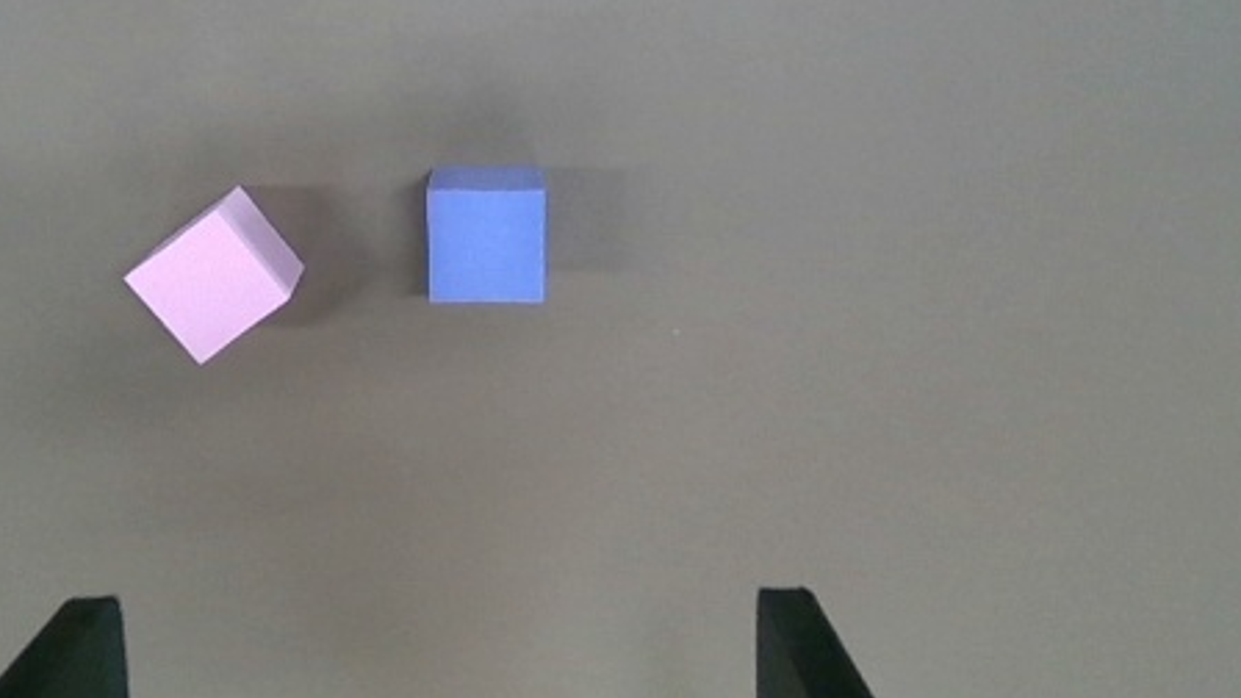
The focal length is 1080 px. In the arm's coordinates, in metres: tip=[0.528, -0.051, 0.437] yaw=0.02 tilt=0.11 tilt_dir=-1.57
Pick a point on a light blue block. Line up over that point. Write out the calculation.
Light blue block: pixel (486, 214)
Where the gripper would land: (487, 150)
Error right in the image ≈ 0.000 m
Error up in the image ≈ -0.023 m
Image right, in the arm's axes = (cos(yaw), sin(yaw)) = (cos(0.02), sin(0.02)) = (1.000, 0.020)
Image up, in the arm's axes = (-sin(yaw), cos(yaw)) = (-0.020, 1.000)
Move = error right × image right + error up × image up = 0.000 × (1.000, 0.020) + (-0.023) × (-0.020, 1.000) = (0.000, -0.023) m
New position = tip + move = (0.528, -0.051) + (0.000, -0.023) = (0.528, -0.074) m
Length of the move = √(0.000² + (-0.023)²) = 0.023 m
Lined up before moving (within 0.02 m)? 0.023 ≥ 0.02, so no
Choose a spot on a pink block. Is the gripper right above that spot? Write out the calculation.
Pink block: pixel (225, 270)
Where the gripper would land: (487, 150)
Error right in the image ≈ -0.132 m
Error up in the image ≈ -0.049 m
Image right, in the arm's axes = (cos(yaw), sin(yaw)) = (cos(0.02), sin(0.02)) = (1.000, 0.020)
Image up, in the arm's axes = (-sin(yaw), cos(yaw)) = (-0.020, 1.000)
Move = error right × image right + error up × image up = -0.132 × (1.000, 0.020) + (-0.049) × (-0.020, 1.000) = (-0.131, -0.052) m
New position = tip + move = (0.528, -0.051) + (-0.131, -0.052) = (0.397, -0.103) m
Length of the move = √((-0.131)² + (-0.052)²) = 0.141 m
Lined up (within 0.02 m)? 0.141 ≥ 0.02, so no
